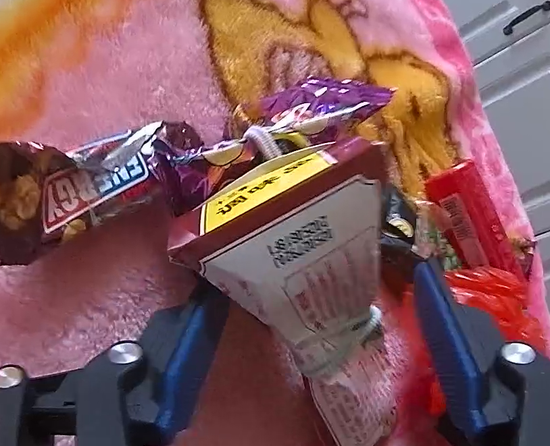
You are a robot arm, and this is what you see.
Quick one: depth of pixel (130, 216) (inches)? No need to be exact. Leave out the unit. 5
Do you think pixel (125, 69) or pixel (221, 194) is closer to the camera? pixel (221, 194)
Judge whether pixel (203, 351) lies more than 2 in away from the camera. Yes
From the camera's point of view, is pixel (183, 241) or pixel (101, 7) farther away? pixel (101, 7)
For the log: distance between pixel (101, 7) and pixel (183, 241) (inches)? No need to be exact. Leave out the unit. 4
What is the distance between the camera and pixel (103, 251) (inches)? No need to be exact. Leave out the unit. 5
